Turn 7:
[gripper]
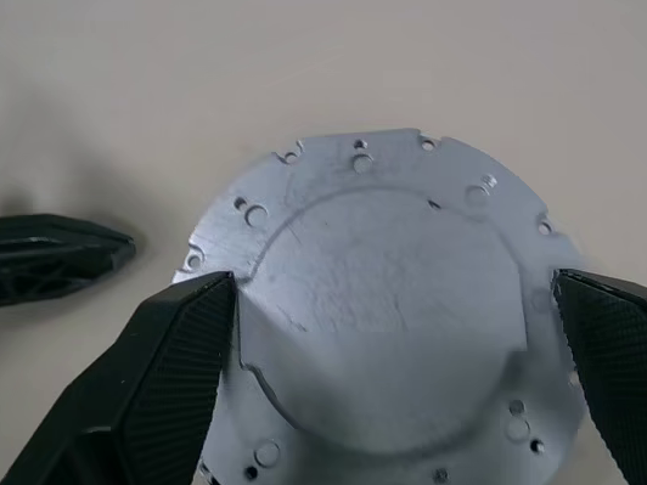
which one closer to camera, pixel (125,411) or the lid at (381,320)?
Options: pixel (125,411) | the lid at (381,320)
pixel (125,411)
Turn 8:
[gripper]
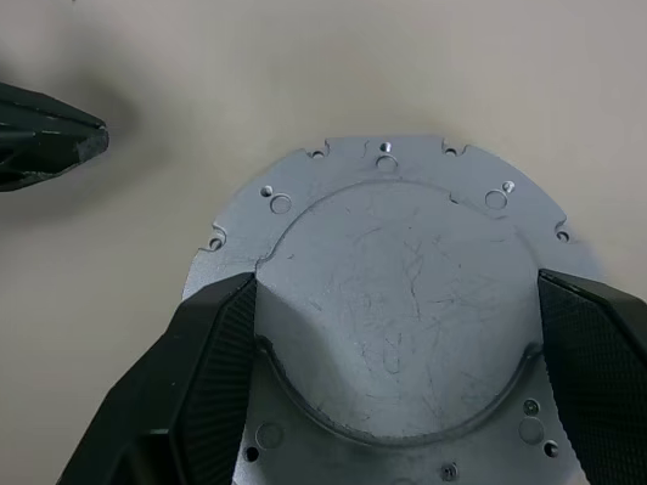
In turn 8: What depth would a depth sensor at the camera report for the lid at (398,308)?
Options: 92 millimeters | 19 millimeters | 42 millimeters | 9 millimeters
92 millimeters
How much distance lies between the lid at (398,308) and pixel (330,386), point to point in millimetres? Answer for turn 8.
19 millimeters
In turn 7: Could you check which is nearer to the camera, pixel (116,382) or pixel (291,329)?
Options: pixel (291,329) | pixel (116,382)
pixel (116,382)
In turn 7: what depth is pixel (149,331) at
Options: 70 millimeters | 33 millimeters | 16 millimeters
70 millimeters
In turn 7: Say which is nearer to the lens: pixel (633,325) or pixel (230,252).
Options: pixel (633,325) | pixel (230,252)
pixel (633,325)
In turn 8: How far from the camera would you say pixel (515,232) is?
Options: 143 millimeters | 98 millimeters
98 millimeters
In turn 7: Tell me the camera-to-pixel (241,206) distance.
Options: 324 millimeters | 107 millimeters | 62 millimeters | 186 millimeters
107 millimeters
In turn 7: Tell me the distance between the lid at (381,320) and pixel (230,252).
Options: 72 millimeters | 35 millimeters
35 millimeters
